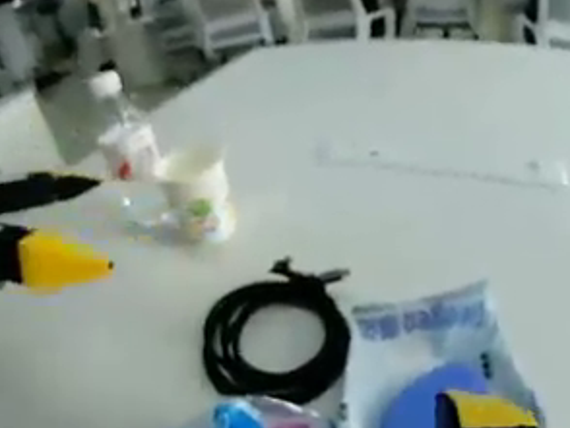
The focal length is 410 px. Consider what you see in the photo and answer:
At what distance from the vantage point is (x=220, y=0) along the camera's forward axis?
8.542 feet

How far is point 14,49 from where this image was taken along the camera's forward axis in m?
4.13

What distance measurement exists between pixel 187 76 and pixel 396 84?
136.10 inches

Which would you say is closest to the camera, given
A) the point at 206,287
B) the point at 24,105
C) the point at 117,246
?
the point at 206,287

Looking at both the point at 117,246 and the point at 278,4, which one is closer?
the point at 117,246

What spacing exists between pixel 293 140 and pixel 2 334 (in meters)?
0.43

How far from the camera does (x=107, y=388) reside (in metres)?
0.27

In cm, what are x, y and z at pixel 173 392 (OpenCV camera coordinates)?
(-7.3, 12.5, 26.0)

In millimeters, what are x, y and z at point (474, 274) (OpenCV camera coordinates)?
(153, 46, 303)

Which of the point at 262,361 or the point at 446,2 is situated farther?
the point at 446,2

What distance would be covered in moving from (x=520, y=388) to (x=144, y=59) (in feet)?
14.46

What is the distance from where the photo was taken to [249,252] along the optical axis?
37.7 centimetres

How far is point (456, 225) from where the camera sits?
0.35m

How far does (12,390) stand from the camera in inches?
10.56

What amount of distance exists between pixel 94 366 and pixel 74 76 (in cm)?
533.0

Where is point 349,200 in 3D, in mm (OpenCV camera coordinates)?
(67, -14, 417)

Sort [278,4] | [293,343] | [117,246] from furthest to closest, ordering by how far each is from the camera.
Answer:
[278,4] > [117,246] > [293,343]

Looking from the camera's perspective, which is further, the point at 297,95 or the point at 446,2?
the point at 446,2

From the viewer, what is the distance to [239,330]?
0.936 ft

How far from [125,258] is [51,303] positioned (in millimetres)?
92

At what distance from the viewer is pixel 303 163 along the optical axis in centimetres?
49.7

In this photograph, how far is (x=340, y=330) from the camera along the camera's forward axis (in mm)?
275

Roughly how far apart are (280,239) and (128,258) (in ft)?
0.52
